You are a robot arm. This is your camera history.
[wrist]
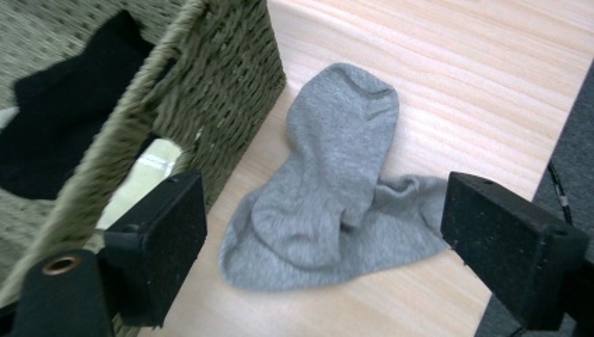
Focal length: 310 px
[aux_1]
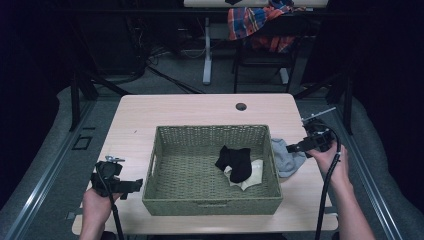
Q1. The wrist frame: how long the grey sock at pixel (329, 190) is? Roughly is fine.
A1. about 15 cm

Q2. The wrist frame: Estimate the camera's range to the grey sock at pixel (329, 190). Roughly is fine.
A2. about 22 cm

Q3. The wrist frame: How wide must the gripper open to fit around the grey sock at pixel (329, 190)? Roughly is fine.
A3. about 6 cm

